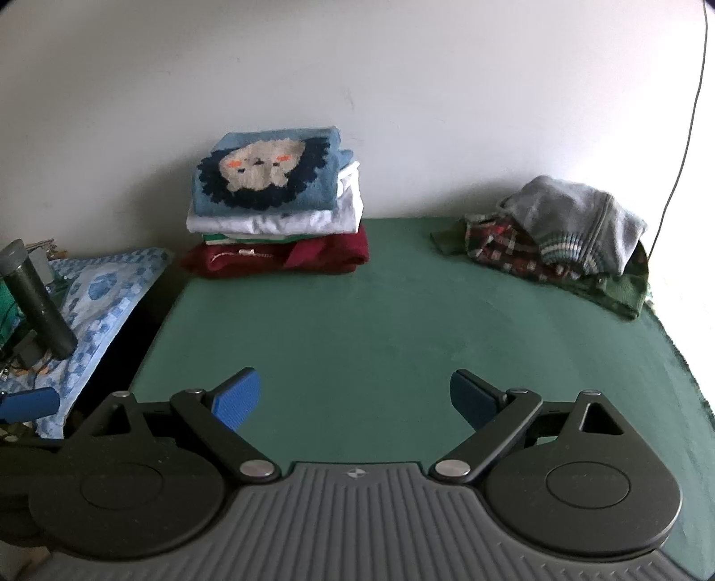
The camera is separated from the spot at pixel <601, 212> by 41 cm.
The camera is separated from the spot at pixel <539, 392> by 30 cm.
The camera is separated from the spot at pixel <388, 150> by 53 cm.
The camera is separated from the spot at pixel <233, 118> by 49 cm.
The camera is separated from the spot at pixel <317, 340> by 38 cm.
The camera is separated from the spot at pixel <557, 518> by 4 cm.
